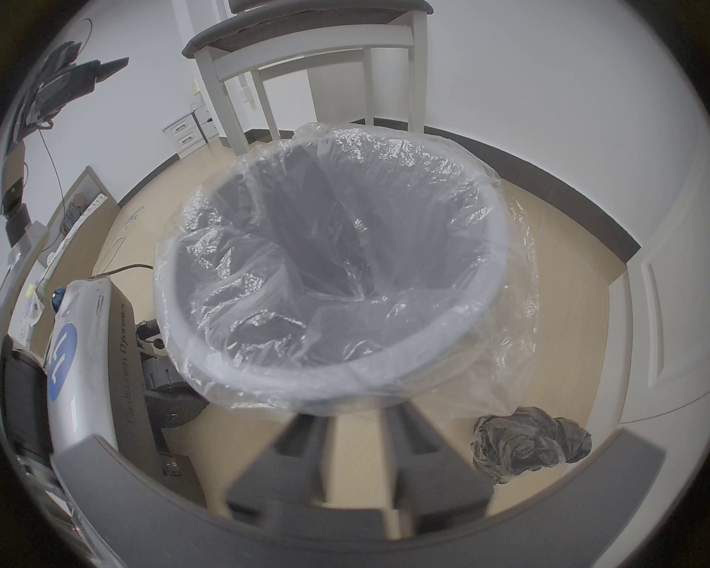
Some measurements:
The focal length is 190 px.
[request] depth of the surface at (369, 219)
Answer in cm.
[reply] 19.9 cm
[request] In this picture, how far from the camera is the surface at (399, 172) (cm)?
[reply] 14.2 cm
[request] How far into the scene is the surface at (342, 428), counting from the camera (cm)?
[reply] 23.0 cm
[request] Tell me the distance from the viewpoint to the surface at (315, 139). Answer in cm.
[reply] 16.6 cm
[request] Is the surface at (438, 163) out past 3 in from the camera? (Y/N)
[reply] Y
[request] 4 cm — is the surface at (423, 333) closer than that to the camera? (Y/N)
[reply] N
